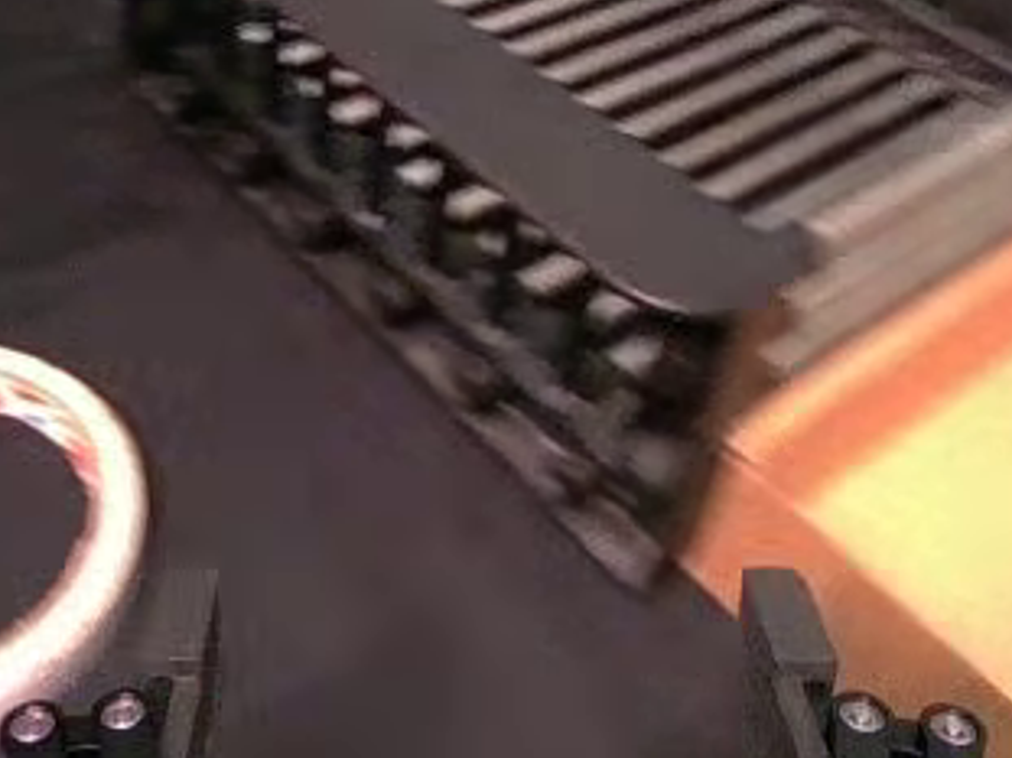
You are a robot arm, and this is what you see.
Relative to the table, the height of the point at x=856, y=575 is 0.036 meters.
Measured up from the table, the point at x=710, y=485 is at 0.029 meters.
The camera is 0.221 meters above the table.
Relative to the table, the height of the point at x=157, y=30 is 0.024 meters.
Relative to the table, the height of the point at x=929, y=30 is 0.017 meters.
